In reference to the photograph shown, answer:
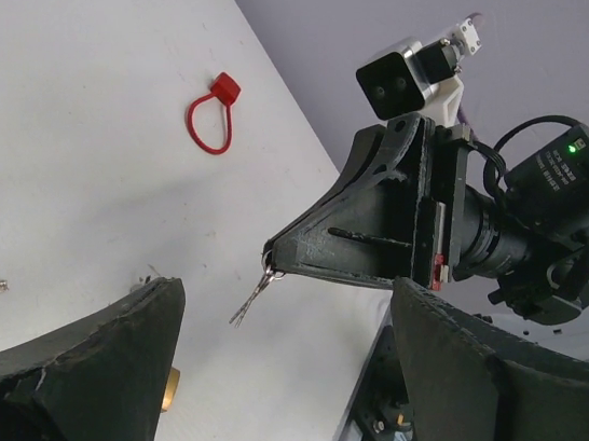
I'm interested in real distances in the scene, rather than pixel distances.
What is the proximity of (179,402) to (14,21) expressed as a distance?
326 mm

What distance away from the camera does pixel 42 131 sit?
1.014 feet

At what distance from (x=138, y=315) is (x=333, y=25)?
0.730 metres

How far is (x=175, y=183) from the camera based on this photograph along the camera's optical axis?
0.399 m

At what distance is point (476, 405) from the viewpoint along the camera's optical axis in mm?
80

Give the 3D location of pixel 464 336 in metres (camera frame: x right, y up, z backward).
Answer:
(0.036, -0.025, -0.090)

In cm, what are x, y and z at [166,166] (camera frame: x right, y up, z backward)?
(-12.2, 5.1, -40.1)

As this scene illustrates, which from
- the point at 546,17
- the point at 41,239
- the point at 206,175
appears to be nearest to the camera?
the point at 41,239

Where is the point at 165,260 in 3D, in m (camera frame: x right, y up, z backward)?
(-0.107, -0.033, -0.346)

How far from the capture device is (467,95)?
0.691 metres

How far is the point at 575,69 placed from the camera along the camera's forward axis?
2.066ft

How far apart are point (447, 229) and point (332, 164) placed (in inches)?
20.96

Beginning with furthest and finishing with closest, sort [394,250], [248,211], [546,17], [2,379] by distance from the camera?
1. [546,17]
2. [248,211]
3. [394,250]
4. [2,379]

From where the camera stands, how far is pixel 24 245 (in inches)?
10.21

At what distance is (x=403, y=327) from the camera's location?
5.09 inches

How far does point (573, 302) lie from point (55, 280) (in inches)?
14.02

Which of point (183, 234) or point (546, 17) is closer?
point (183, 234)

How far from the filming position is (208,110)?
507 millimetres

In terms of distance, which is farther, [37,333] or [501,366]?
[37,333]

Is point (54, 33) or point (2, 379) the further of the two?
point (54, 33)

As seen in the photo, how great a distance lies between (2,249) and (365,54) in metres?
0.638

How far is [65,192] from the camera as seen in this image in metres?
0.301

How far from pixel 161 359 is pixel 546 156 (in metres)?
0.252
